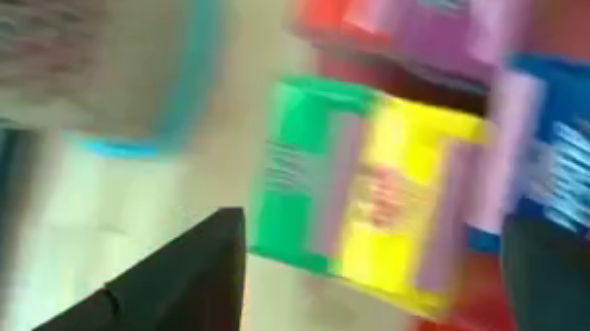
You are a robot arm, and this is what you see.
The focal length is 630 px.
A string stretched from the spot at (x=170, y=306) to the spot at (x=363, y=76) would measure 186 mm.
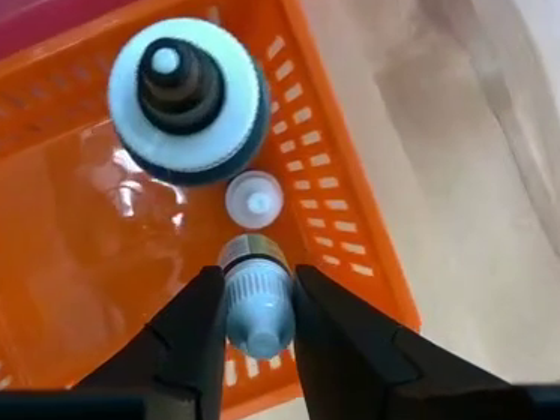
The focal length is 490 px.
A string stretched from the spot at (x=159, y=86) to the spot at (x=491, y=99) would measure 158 mm.
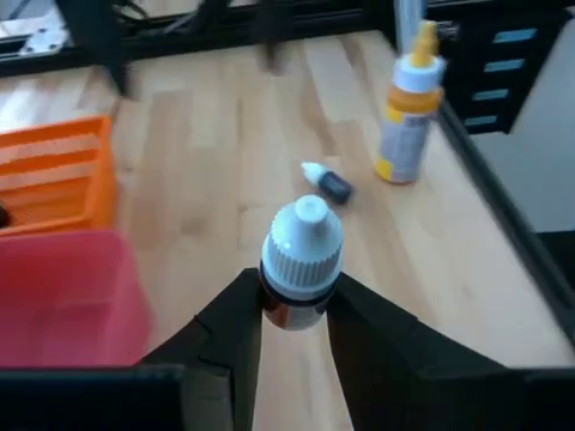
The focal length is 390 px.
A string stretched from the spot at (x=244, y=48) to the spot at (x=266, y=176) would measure 227 mm.
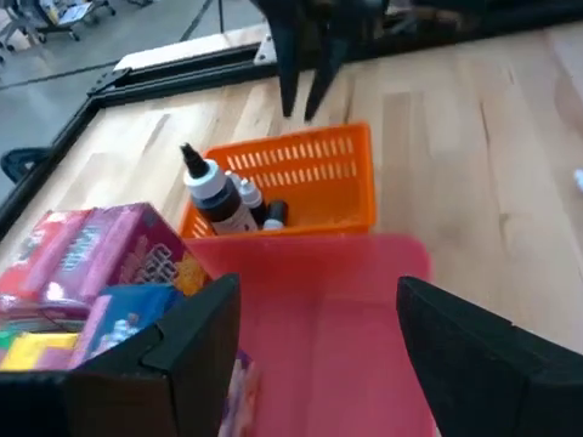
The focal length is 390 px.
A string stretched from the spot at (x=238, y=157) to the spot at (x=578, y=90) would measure 322 mm.
